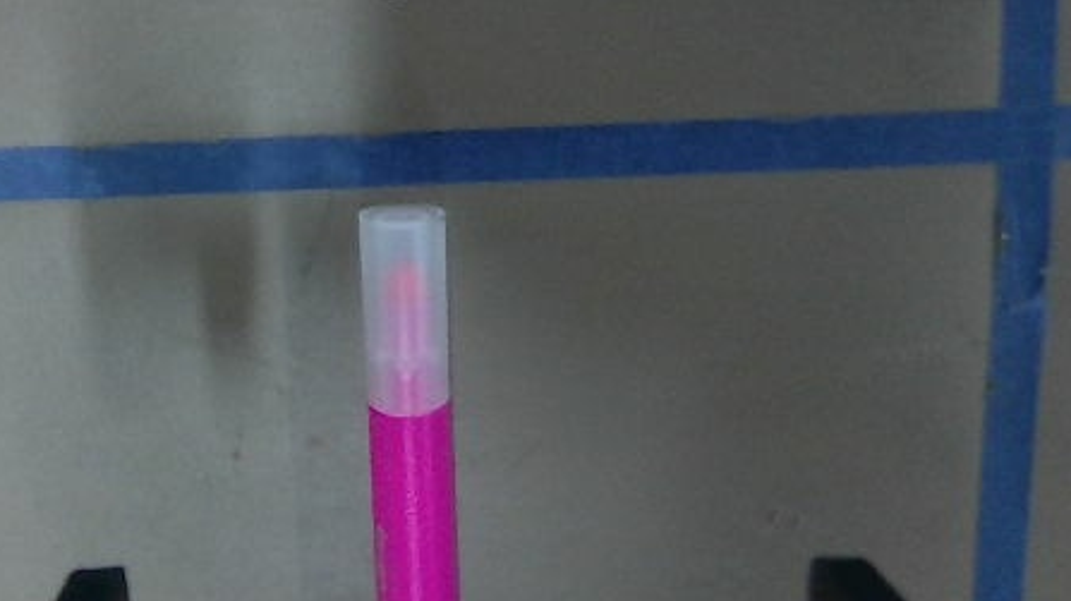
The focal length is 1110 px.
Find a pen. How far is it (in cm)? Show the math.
Pixel: (398, 243)
Edges: (372, 484), (453, 481)
Size in pixels = sqrt((453 - 372)^2 + (484 - 481)^2) = 81 px
Actual size: about 1.5 cm
Depth = focal length * actual size / size in pixels = 1110 * 1.5 / 81 = 20.6 cm
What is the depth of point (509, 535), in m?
0.216
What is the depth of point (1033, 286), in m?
0.206
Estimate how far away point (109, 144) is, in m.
0.201
